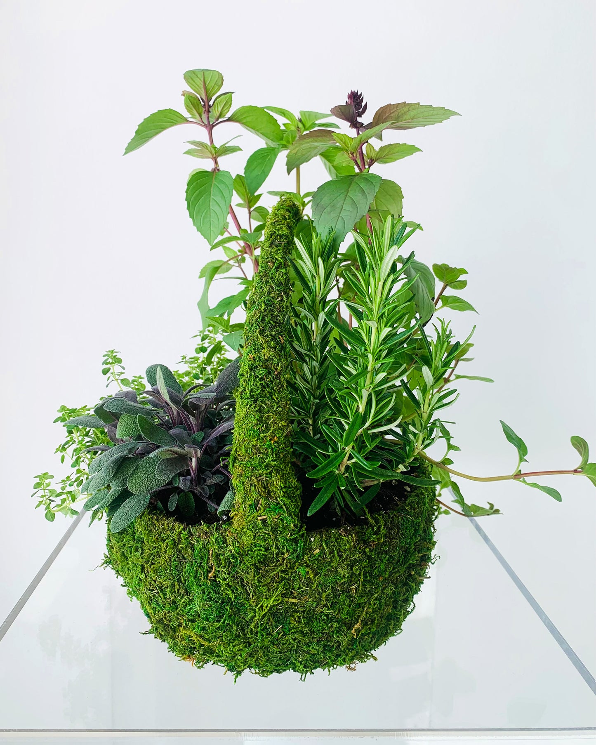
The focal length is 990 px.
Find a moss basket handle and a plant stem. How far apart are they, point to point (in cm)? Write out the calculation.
Moss basket handle: at (266, 390), depth: about 64.7 cm
Plant stem: at (498, 477), depth: about 79.9 cm
Offset in the image plane: about 19.7 cm
Depth offset = 79.9 - 64.7 = 15.2 cm
Straight-line distance = sqrt(offset in the image plane^2 + depth offset^2) = sqrt(19.7^2 + 15.2^2) = 24.9 cm
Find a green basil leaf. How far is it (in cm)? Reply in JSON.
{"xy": [342, 203], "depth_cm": 66.7}
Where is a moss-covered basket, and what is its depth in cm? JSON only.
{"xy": [267, 537], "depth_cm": 65.6}
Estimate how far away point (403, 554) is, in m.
0.718
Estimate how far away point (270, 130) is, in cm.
78.9
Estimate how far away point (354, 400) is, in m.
0.673
